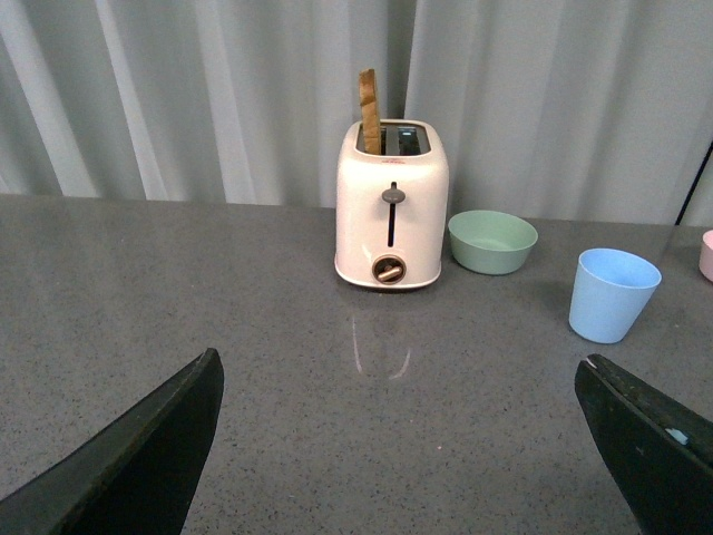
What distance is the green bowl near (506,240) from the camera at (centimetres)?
About 65.4 centimetres.
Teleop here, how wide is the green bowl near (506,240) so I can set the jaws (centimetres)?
About 11.4 centimetres.
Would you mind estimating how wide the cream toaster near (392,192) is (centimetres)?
About 12.4 centimetres.
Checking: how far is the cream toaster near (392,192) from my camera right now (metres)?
About 0.460 metres.
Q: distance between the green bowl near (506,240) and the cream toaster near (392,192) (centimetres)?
About 26.9 centimetres.
